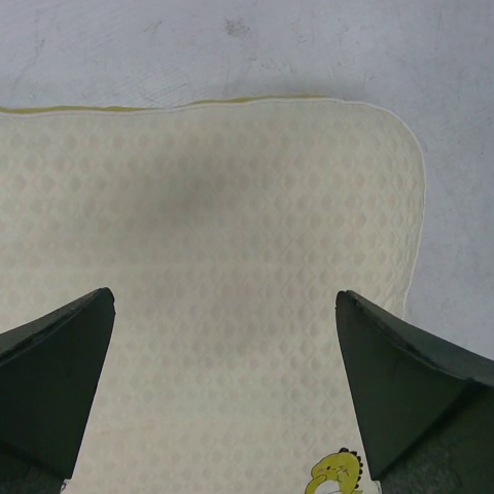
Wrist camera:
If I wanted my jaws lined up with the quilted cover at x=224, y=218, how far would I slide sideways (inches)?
Around 0.3 inches to the left.

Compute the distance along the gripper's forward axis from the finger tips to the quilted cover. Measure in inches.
4.3 inches in the pointing direction.

